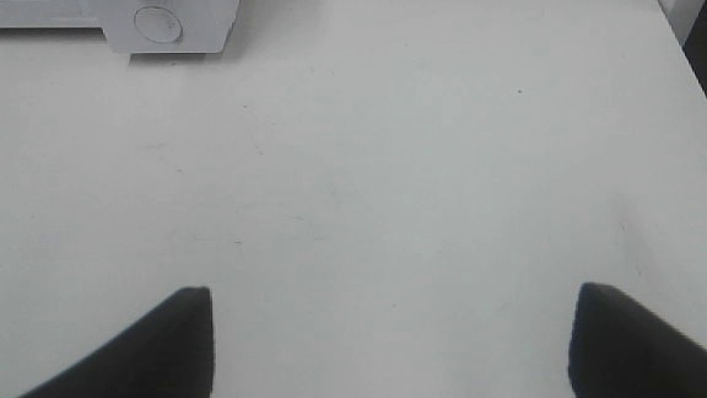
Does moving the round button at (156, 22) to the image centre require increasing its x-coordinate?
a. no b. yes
b
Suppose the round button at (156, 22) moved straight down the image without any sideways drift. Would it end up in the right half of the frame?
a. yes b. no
b
